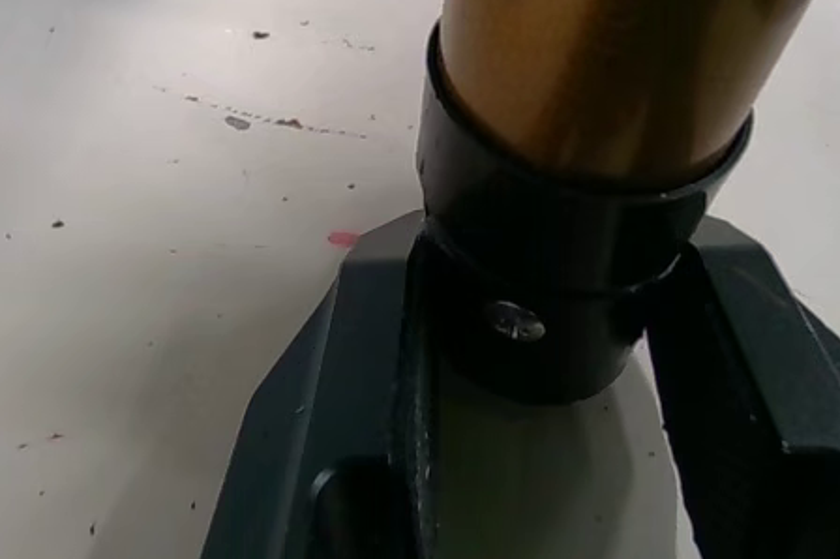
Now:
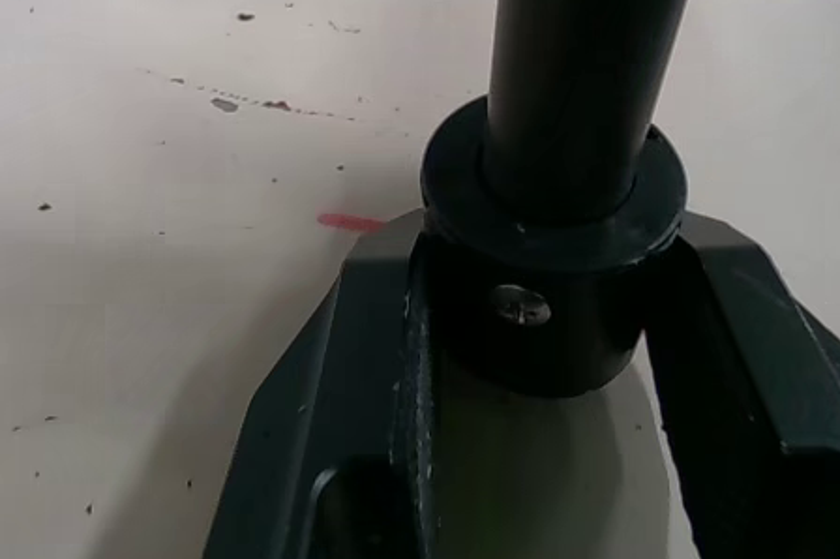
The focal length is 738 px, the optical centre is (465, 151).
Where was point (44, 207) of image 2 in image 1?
[57, 224]
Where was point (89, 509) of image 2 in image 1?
[91, 529]
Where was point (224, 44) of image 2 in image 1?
[238, 62]
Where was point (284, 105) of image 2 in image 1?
[296, 123]
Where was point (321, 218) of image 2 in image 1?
[331, 237]
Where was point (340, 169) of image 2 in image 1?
[350, 187]
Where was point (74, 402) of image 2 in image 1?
[78, 420]
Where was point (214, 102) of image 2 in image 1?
[227, 120]
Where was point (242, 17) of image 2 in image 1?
[257, 36]
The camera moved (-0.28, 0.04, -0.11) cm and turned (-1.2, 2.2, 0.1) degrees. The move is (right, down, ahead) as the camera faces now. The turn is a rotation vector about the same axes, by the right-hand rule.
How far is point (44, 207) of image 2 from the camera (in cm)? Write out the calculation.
In image 1: (57, 224)
Lens distortion: small
Without the rotation = (57, 224) rotated by (1.2, -2.2, -0.1) degrees = (20, 211)
Disparity in x = 20 - 44 = -24 px
Pixels from centre = 20 - 465 = -445 px
Depth = (focal length * move right - pixels from centre * move ahead) / disparity = (738 * (-0.28) - (-445) * (-0.11)) / (-24) = (-206.64 - 48.95) / (-24) = -255.59 / (-24) = 10.6 cm
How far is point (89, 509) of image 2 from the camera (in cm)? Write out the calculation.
In image 1: (91, 529)
Lens distortion: small
Without the rotation = (91, 529) rotated by (1.2, -2.2, -0.1) degrees = (60, 518)
Disparity in x = 60 - 89 = -29 px
Pixels from centre = 60 - 465 = -405 px
Depth = (focal length * move right - pixels from centre * move ahead) / disparity = (738 * (-0.28) - (-405) * (-0.11)) / (-29) = (-206.64 - 44.55) / (-29) = -251.19 / (-29) = 8.7 cm
